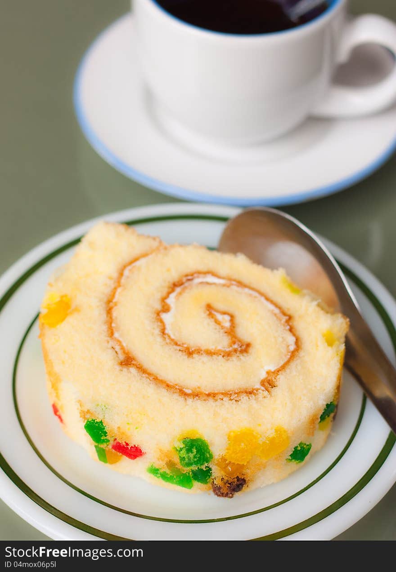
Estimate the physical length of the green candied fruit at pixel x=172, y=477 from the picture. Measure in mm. 13 mm.
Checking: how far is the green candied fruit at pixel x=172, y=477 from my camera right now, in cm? 28.1 cm.
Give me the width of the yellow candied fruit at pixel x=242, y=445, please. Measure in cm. 0.9 cm.
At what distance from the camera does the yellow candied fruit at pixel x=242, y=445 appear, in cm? 27.6 cm.
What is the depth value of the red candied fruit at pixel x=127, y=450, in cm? 28.1 cm.
